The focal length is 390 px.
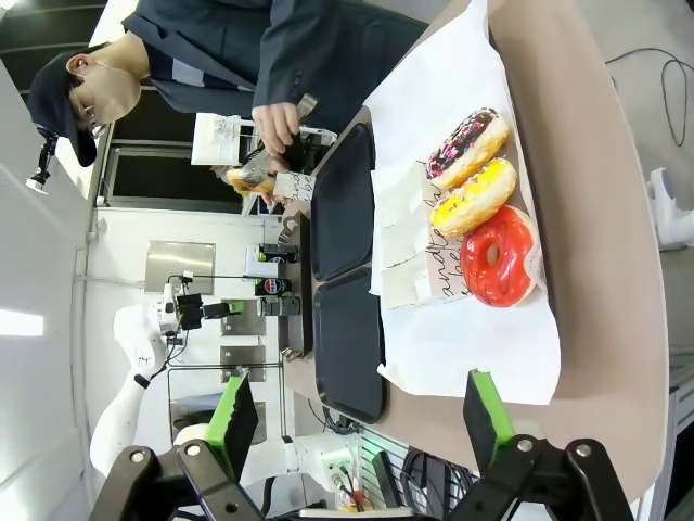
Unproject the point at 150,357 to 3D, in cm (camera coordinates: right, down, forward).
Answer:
(-48.2, 21.8, 85.9)

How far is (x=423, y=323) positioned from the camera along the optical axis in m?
0.475

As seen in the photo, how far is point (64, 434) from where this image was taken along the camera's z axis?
2715 mm

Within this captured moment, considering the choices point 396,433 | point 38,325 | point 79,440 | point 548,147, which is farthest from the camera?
point 79,440

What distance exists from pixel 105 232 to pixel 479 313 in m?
4.343

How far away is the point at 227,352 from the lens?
4.021 meters

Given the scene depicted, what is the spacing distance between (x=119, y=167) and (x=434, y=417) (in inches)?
177.55

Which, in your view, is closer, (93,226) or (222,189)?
(93,226)

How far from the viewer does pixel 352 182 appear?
0.735 meters

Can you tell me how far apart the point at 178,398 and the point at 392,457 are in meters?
3.459

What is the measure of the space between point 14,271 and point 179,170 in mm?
2287

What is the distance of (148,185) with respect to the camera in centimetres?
396.0

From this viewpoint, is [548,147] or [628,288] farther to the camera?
[548,147]

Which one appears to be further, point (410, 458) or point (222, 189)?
point (222, 189)

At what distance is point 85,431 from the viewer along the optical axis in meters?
3.106

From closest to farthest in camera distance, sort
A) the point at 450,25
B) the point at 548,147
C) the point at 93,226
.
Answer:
the point at 548,147 → the point at 450,25 → the point at 93,226

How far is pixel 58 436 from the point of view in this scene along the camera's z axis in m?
2.602

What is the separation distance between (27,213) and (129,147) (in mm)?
1732

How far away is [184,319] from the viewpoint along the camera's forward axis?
2.955 ft

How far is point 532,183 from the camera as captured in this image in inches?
13.46

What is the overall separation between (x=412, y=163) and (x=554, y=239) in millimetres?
203

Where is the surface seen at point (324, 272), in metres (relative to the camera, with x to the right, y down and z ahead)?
(-0.051, 0.010, 0.866)

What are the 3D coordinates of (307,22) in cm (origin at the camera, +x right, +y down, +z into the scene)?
(-6.8, -41.6, 57.3)
